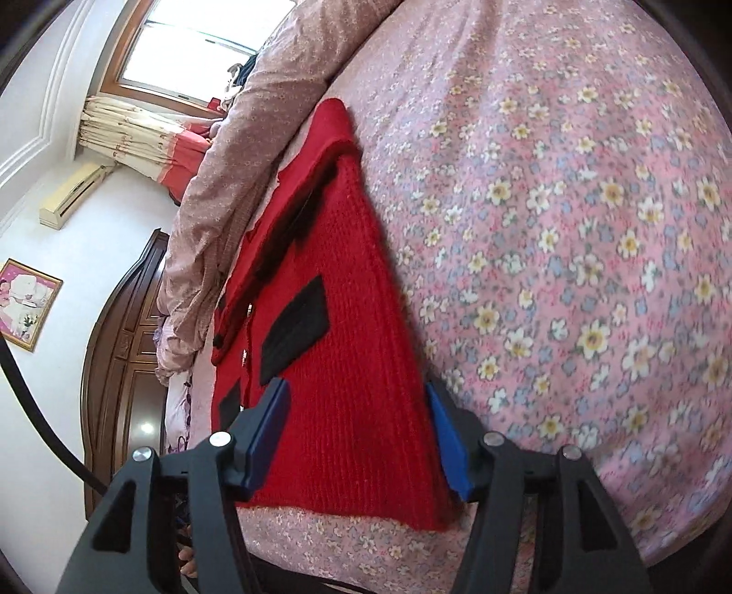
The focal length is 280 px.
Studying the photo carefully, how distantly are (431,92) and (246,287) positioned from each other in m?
0.285

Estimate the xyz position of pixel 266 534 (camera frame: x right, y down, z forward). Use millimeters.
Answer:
(-88, 226, 207)

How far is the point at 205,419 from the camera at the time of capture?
0.571 metres

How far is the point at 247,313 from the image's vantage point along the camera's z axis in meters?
0.347

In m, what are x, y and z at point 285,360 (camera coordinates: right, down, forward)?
(-0.052, 0.037, 0.208)

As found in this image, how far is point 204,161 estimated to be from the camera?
0.481 m

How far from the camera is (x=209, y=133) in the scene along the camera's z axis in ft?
6.058

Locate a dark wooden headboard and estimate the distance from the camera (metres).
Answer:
(128, 347), 1.244 metres

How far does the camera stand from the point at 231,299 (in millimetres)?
352

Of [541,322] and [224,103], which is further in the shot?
[224,103]

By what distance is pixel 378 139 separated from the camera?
0.669 ft

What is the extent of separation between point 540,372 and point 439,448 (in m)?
0.048

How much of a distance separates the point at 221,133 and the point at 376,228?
0.515 meters

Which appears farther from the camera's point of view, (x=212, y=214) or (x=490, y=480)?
(x=212, y=214)

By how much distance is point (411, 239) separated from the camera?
5.99 inches

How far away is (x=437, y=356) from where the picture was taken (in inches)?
4.92

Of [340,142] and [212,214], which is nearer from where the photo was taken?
[340,142]

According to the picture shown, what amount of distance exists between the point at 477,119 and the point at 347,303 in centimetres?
13.4

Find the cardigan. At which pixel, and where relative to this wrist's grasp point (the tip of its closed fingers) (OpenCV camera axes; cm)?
(338,365), offset (-0.9, -0.7, 2.5)
